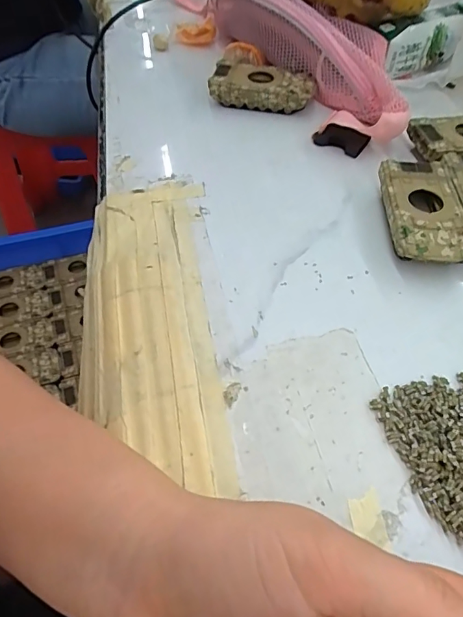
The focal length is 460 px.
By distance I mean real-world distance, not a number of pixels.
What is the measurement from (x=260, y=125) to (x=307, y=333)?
9.63 inches

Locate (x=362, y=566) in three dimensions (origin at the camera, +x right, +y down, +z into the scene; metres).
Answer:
(0.035, 0.069, 0.124)

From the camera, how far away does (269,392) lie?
0.252 m

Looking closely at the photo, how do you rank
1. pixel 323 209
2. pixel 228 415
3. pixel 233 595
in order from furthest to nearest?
pixel 323 209
pixel 228 415
pixel 233 595

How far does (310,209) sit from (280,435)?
0.599ft

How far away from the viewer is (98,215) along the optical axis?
0.348m

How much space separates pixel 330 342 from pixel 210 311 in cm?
7.6

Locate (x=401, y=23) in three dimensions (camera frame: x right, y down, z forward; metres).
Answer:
(0.170, -0.286, 0.434)

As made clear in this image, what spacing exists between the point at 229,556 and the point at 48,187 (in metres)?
1.499

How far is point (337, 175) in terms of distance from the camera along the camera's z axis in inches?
14.64

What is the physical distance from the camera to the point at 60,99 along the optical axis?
2.746ft

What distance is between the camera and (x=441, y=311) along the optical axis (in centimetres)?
28.4

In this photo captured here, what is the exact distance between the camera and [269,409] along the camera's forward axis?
247 mm

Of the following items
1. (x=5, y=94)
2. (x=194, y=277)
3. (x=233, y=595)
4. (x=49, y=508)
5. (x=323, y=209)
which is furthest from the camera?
(x=5, y=94)

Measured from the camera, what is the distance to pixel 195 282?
0.987 feet

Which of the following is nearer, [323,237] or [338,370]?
[338,370]

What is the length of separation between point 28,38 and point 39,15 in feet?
0.238

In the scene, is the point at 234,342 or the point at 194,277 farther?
the point at 194,277

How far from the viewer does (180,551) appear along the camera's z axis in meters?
0.140

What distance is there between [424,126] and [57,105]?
707 mm

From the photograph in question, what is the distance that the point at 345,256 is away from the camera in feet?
1.027

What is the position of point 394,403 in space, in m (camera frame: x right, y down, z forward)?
(0.088, 0.051, 0.244)

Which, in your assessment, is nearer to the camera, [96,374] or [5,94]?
[96,374]
